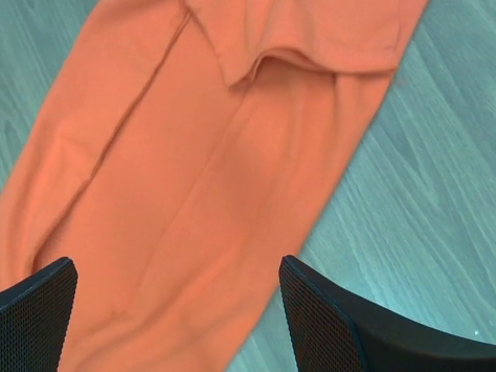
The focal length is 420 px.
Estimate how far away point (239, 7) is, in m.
0.317
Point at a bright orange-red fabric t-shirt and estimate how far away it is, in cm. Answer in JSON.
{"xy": [215, 97], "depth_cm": 31.7}
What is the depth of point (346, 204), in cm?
30.0
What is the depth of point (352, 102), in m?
0.295
